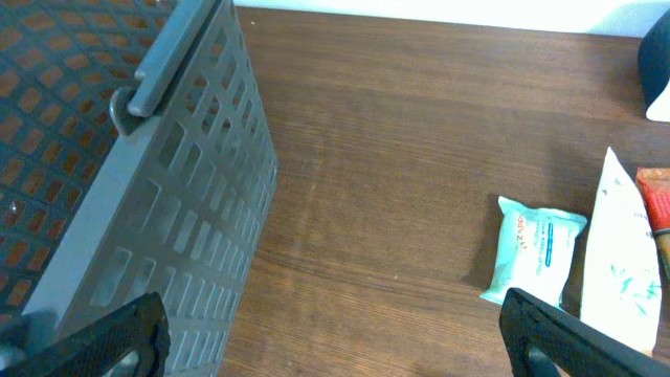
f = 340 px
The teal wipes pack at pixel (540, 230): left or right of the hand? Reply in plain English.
Right, judging by the image.
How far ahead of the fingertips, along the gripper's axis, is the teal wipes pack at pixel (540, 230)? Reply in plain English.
21.6 centimeters or so.
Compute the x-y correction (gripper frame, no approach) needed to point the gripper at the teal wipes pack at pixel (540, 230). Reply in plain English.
Aligning the claw with the teal wipes pack at pixel (540, 230) in the gripper's frame takes 20.6 centimeters to the right and 11.5 centimeters down.
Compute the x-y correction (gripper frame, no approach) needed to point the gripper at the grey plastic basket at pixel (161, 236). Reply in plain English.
The alignment correction needed for the grey plastic basket at pixel (161, 236) in the end effector's frame is 9.1 centimeters to the left and 2.8 centimeters down.
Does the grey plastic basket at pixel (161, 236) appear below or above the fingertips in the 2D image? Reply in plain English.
In the 2D image, the grey plastic basket at pixel (161, 236) is above the fingertips.
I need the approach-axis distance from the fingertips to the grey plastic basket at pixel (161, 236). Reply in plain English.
Around 7.8 centimeters to go.
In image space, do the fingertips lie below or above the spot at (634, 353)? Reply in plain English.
The fingertips appear above the spot at (634, 353) in the photo.
